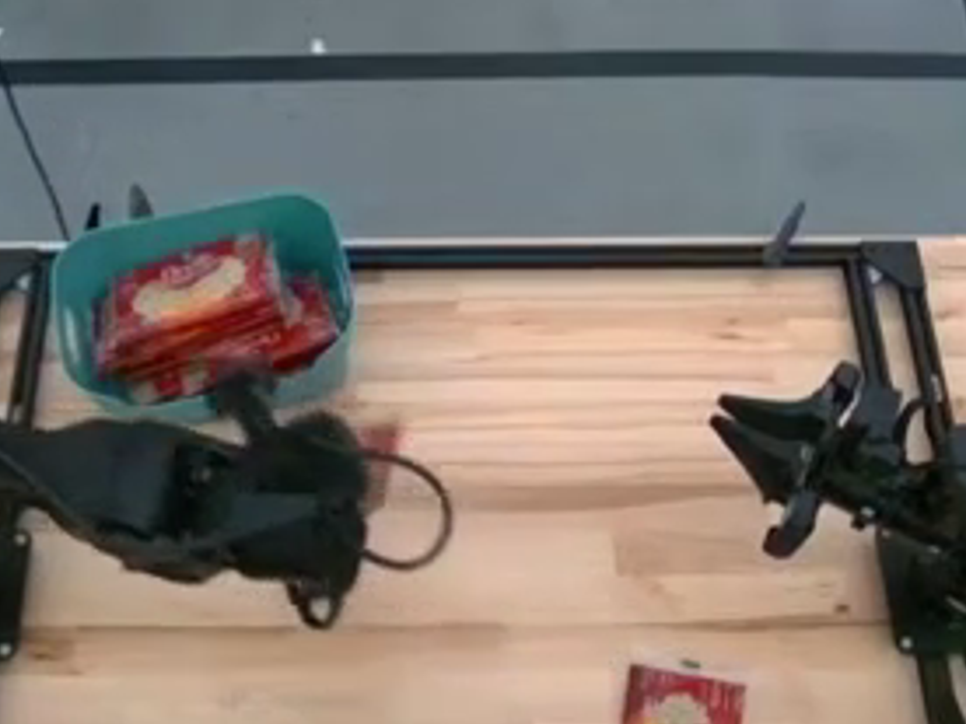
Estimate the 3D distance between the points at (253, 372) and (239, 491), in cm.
12.0
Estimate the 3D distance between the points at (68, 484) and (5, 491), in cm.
4.2
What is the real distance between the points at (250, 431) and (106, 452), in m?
0.157
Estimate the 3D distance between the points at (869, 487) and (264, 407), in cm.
46.1
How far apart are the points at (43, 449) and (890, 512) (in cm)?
61.4
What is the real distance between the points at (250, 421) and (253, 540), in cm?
14.3
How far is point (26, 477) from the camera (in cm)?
63.0
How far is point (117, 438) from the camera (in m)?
0.640
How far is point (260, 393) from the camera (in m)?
0.765
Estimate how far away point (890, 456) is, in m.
0.800
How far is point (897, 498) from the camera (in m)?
0.849
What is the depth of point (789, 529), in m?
0.818
